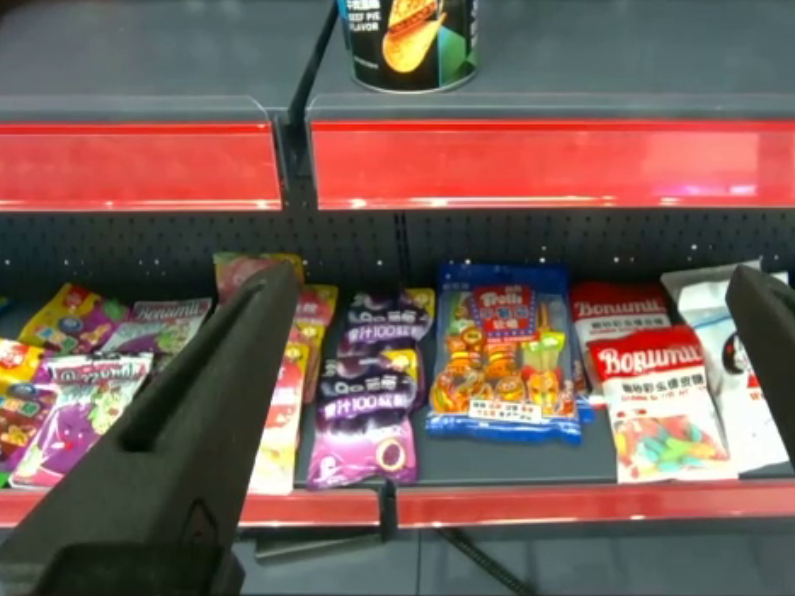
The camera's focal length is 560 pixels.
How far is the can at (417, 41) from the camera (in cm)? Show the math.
Real size ≈ 6.1 cm
Endpoints: (346, 41), (475, 41)
Size in the image = 475 − 346 = 129 px
Distance from the camera = focal length × real size / size in the image = 560 × 6.1 / 129 = 26.5 cm
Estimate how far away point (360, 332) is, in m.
0.654
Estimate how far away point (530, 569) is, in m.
0.883
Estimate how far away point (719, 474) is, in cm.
56.6
